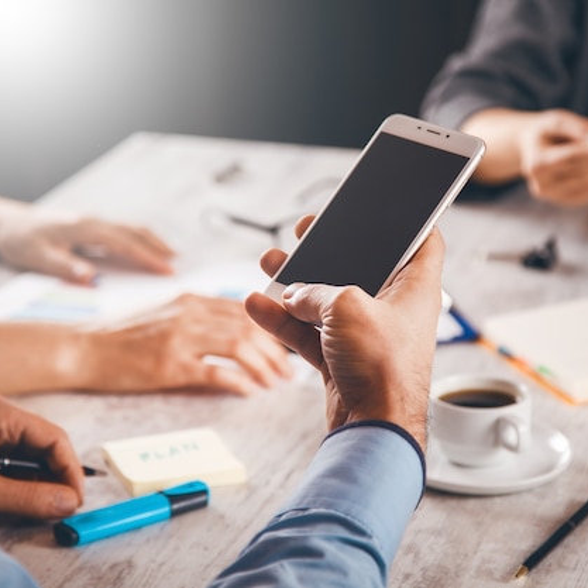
Find out if the blue marker is farther than 50 cm from the camera

Yes

What is the true 3D distance from the blue marker at x=131, y=513 to the spot at pixel x=98, y=504? Report lengths in cm. No need to be exact.

It comes to 4 cm.

Is the spot at pixel x=521, y=315 out past 70 cm from the camera?

Yes

Which object has the greater depth, the spot at pixel x=98, y=504 or the spot at pixel x=515, y=319?

Looks like the spot at pixel x=515, y=319.

How far is the spot at pixel x=110, y=425 from where the picture was taken? Report lengths in cm. No need to be exact.

Roughly 122 cm from the viewpoint.

